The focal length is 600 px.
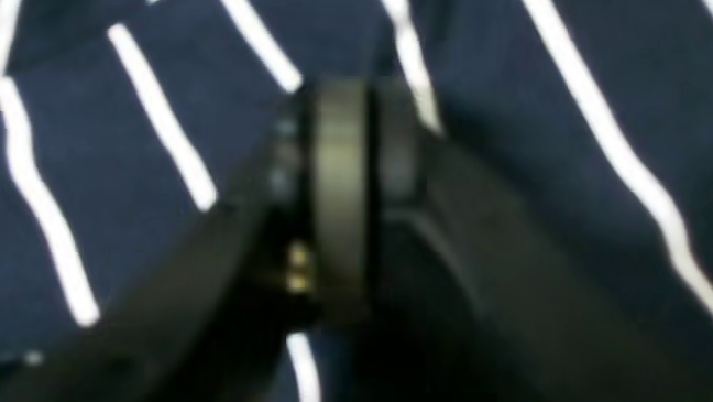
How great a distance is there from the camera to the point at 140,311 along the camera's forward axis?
2.68 inches

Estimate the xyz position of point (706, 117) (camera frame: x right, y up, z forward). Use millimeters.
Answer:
(63, 15, 108)

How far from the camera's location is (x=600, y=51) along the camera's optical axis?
11.2 centimetres

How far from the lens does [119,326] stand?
0.216 feet

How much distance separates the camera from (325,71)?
12.2cm

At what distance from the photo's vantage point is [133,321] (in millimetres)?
66

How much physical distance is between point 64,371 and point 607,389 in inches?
2.01

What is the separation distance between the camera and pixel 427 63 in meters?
0.117

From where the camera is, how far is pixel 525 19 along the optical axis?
4.51 inches

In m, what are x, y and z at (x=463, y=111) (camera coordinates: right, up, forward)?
(0.021, 0.017, 0.116)

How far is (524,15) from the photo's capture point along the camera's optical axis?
0.115m

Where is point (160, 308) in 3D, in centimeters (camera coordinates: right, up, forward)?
(-2.2, -1.2, 6.8)

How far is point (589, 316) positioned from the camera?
0.213 ft
